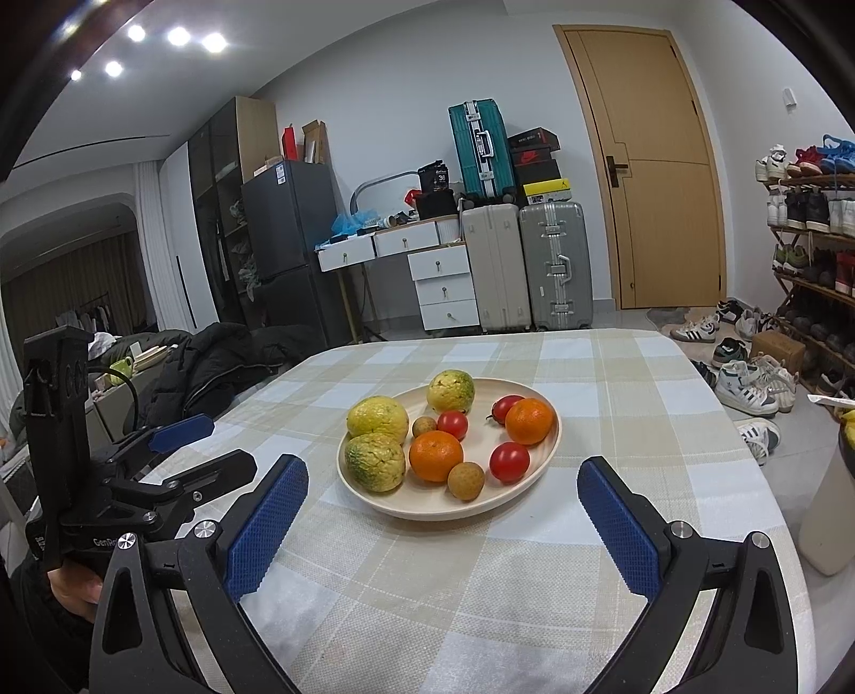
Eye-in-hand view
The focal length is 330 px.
Query: what is distance of the green fruit seen at (372, 456) to the camera
Roughly is fine. Say it as you would aloud.
Result: Nine inches.
Query: How wide is the brown fruit seen at (467, 475) where the fingers would close on it? Roughly is fine. Say it as you would aloud.
Result: One inch.
Query: How far does the camera sit from the brown fruit seen at (467, 475)? Roughly is fine. Say it as you would aloud.
Result: Nine inches.
